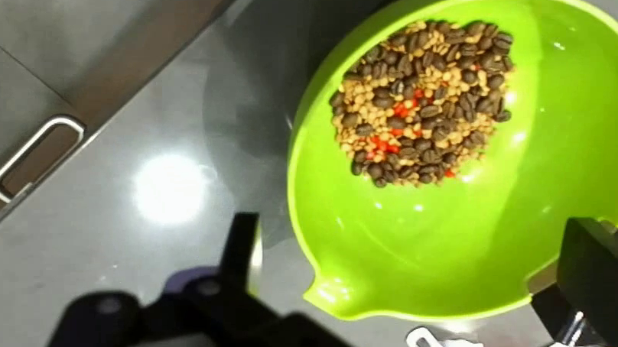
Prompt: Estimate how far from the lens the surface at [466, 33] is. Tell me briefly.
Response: In camera coordinates, the surface at [466, 33] has a depth of 0.316 m.

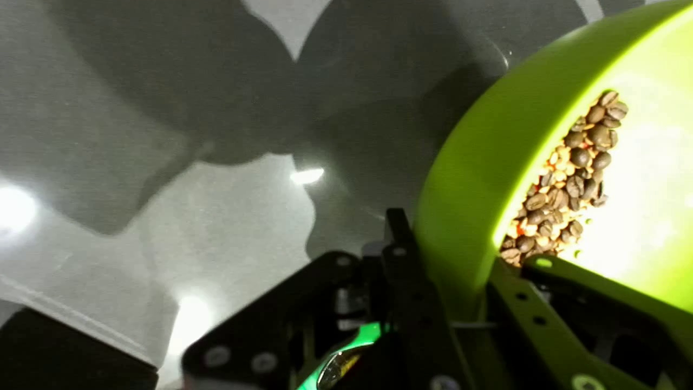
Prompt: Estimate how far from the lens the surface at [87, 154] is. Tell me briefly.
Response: In camera coordinates, the surface at [87, 154] has a depth of 0.224 m.

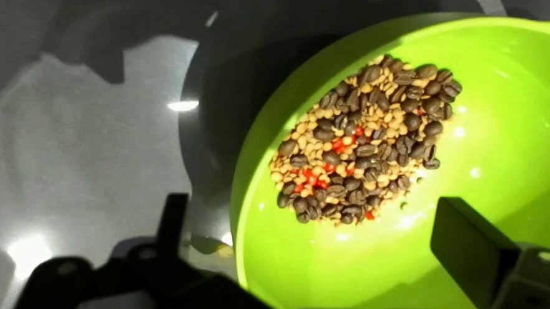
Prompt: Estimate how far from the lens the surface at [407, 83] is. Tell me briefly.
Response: In camera coordinates, the surface at [407, 83] has a depth of 0.267 m.

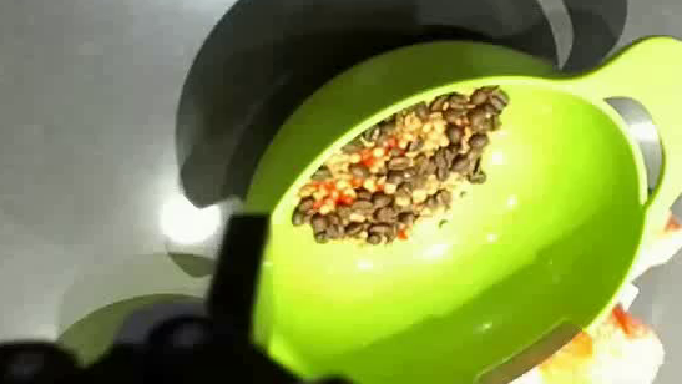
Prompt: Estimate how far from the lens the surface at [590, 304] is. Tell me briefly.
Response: In camera coordinates, the surface at [590, 304] has a depth of 0.436 m.

